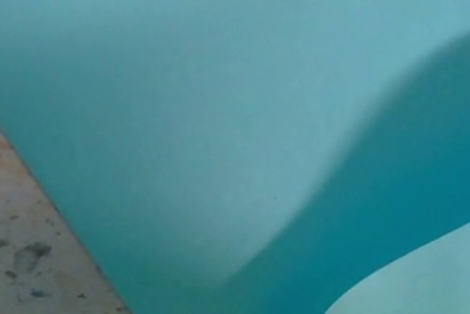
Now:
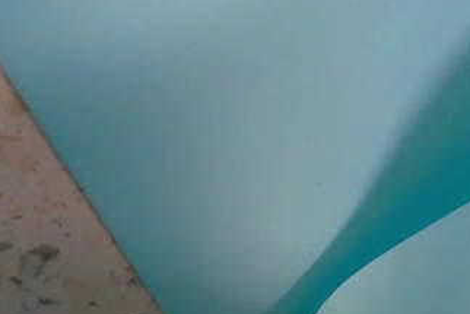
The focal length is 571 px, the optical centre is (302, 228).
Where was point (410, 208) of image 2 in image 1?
[371, 211]
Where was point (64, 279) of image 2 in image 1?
[55, 274]
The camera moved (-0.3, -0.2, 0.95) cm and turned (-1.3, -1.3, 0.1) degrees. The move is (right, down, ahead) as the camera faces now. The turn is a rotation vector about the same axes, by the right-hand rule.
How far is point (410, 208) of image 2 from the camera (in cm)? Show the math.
Same point in image 1: (371, 211)
Lens distortion: small
Without the rotation = (371, 211) rotated by (1.3, 1.3, -0.1) degrees = (384, 198)
Disparity in x = 384 − 410 = -26 px
Pixels from centre = 384 − 302 = 82 px
Depth = (focal length × move right − pixels from centre × move ahead) / disparity = (571 × (-0.3) − 82 × 0.95) / (-26) = (-171.3 − 77.9) / (-26) = -249.2 / (-26) = 9.6 cm
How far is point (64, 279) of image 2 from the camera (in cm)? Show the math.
Same point in image 1: (55, 274)
Lens distortion: small
Without the rotation = (55, 274) rotated by (1.3, 1.3, -0.1) degrees = (71, 261)
Disparity in y = 261 − 279 = -18 px
Pixels from centre = 261 − 228 = 33 px
Depth = (focal length × move down − pixels from centre × move ahead) / disparity = (571 × (-0.2) − 33 × 0.95) / (-18) = (-114.2 − 31.35) / (-18) = -145.55 / (-18) = 8.1 cm
